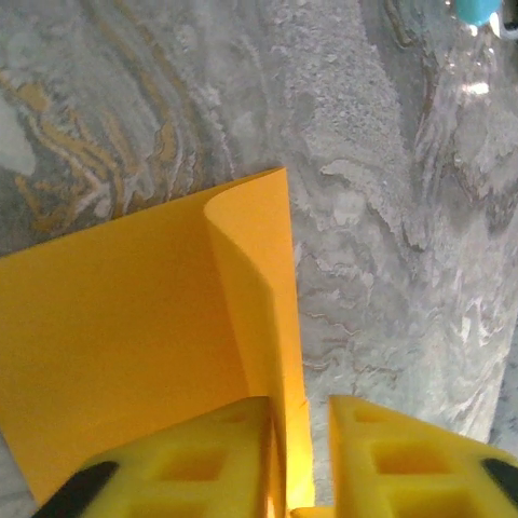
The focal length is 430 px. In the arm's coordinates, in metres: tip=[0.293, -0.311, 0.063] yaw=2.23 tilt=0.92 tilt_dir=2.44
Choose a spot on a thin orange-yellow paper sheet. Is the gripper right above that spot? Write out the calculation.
Thin orange-yellow paper sheet: pixel (114, 331)
Spot straight below the gripper: (187, 364)
Offset right in the image ≈ -0.018 m
Offset up in the image ≈ 0.015 m
Image right, in the arm's axes = (cos(yaw), sin(yaw)) = (cos(2.23), sin(2.23)) = (-0.612, 0.790)
Image up, in the arm's axes = (-sin(yaw), cos(yaw)) = (-0.790, -0.612)
Move = offset right * image right + offset up * image up = -0.018 * (-0.612, 0.790) + 0.015 * (-0.790, -0.612) = (-0.001, -0.023) m
Target = tip + move = (0.293, -0.311) + (-0.001, -0.023) = (0.292, -0.334) m
Length of the move = sqrt((-0.001)^2 + (-0.023)^2) = 0.023 m
Lined up (within 0.02 m)? 0.023 >= 0.02, so no
